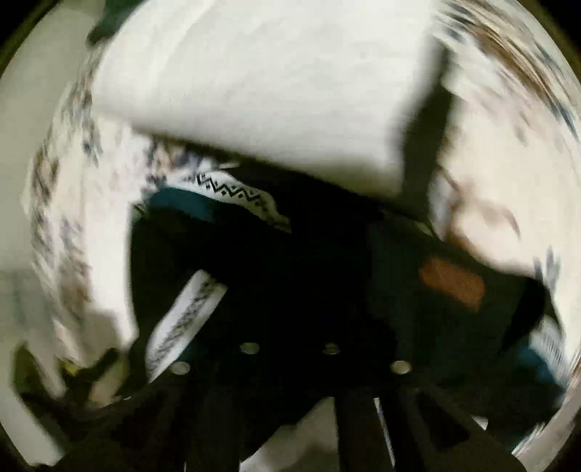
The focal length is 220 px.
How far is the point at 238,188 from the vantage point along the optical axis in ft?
0.45

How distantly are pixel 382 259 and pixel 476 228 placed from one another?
0.183 ft

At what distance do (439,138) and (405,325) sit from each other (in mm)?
97

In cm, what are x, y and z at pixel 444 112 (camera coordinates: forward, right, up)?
(8.3, 8.6, 7.4)

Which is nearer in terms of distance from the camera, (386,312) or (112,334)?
(386,312)

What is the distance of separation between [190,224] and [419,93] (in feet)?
0.53

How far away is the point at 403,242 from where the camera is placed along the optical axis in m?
0.10

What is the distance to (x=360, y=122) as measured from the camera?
0.315ft

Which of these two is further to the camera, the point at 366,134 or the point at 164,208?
the point at 164,208

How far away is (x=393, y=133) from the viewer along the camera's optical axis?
93 millimetres

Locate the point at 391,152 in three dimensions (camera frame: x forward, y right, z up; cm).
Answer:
(9.5, 5.1, 4.6)

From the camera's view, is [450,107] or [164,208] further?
[164,208]

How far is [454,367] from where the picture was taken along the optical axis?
82mm

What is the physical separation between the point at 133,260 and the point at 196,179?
7.5 cm

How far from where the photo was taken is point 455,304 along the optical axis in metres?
0.09

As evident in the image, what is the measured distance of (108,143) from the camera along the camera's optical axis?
0.18 m

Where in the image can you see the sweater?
(297, 268)

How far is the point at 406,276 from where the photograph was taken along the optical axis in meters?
0.10
